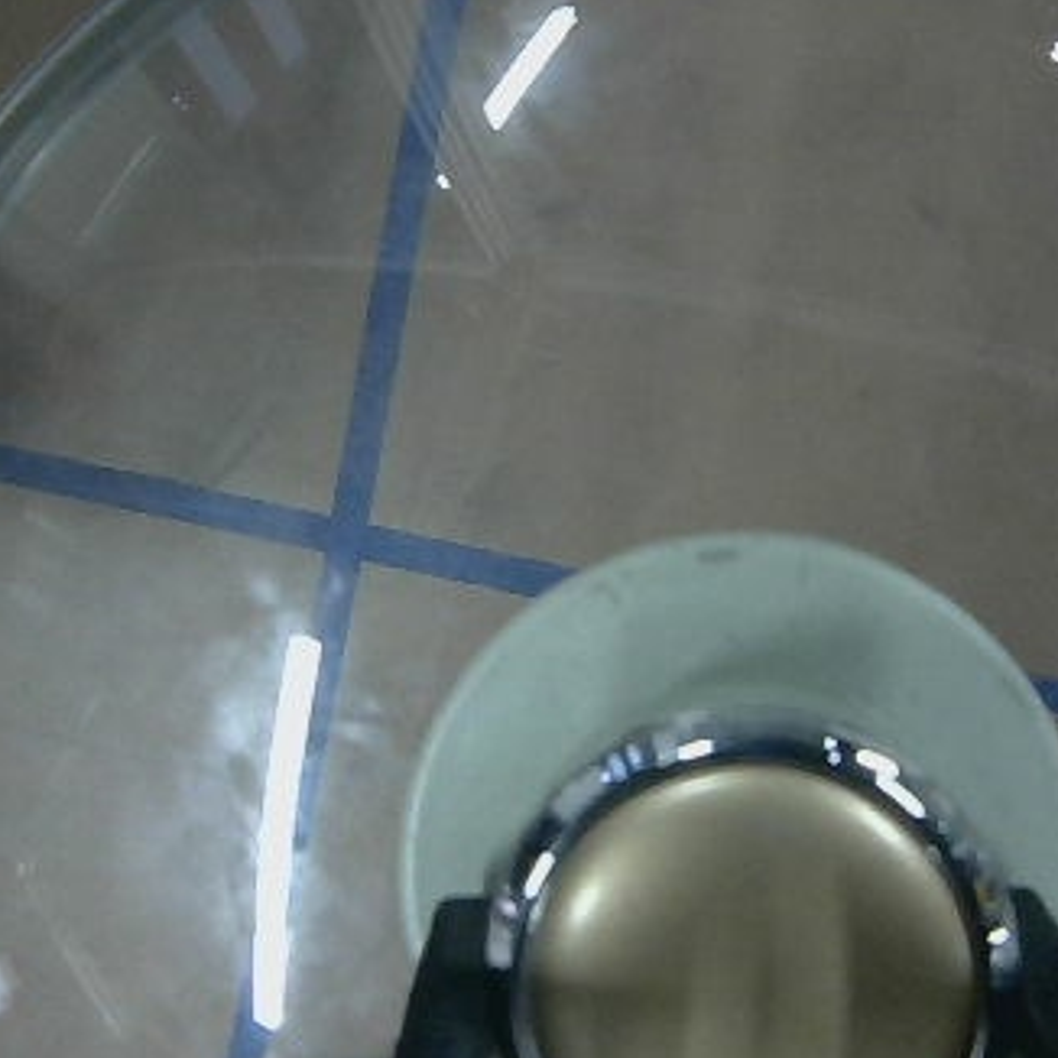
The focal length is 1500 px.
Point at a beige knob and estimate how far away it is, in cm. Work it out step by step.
Pixel: (754, 981)
Opposite edges: (527, 980), (978, 980)
Size in the image = 978 - 527 = 451 px
Actual size ≈ 4.1 cm
Depth = focal length · actual size / size in the image = 1500 · 4.1 / 451 = 13.6 cm
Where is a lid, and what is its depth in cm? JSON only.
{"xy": [897, 163], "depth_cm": 35.8}
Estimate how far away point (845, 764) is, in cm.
14.0
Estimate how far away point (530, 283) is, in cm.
37.6
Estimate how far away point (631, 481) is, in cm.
39.4
